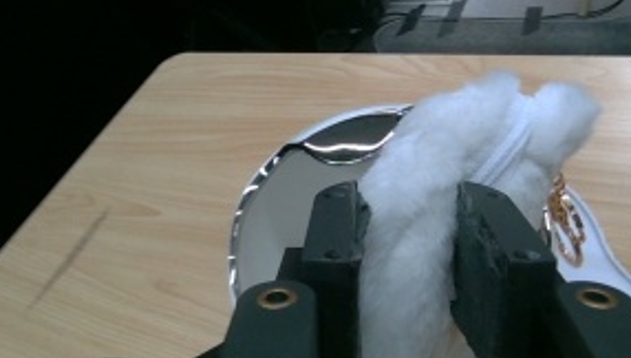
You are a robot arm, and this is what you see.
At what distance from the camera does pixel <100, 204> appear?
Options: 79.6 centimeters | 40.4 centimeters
40.4 centimeters
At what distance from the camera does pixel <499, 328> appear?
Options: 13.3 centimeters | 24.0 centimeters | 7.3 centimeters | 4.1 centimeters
7.3 centimeters
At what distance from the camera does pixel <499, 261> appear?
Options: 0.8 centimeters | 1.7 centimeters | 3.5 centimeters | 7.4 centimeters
7.4 centimeters
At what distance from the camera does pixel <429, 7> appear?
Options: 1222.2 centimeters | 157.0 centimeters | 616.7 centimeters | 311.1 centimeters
157.0 centimeters
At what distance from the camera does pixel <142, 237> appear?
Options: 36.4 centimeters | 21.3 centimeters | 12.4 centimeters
36.4 centimeters
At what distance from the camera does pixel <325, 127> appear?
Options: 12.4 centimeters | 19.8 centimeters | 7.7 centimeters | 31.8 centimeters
19.8 centimeters
